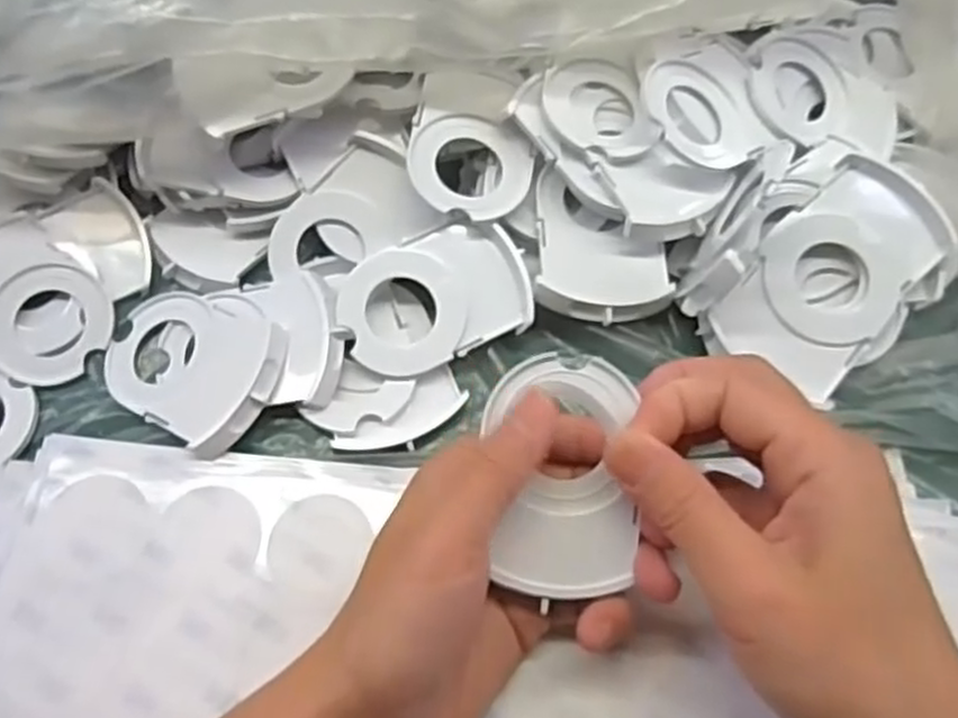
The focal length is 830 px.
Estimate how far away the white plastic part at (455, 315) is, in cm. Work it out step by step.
Opposite edges: (351, 354), (527, 271)
Real size ~ 8.2 cm
Apparent size = sqrt((527 - 351)**2 + (354 - 271)**2) = 195 px
Depth = focal length * real size / apparent size = 830 * 8.2 / 195 = 34.9 cm
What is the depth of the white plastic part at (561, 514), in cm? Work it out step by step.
Opposite edges: (557, 353), (557, 602)
Real size ~ 8.1 cm
Apparent size = 602 - 353 = 249 px
Depth = focal length * real size / apparent size = 830 * 8.1 / 249 = 27.0 cm
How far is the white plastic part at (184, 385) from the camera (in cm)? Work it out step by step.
Opposite edges: (133, 314), (267, 402)
Real size ~ 6.8 cm
Apparent size = sqrt((267 - 133)**2 + (402 - 314)**2) = 160 px
Depth = focal length * real size / apparent size = 830 * 6.8 / 160 = 35.3 cm
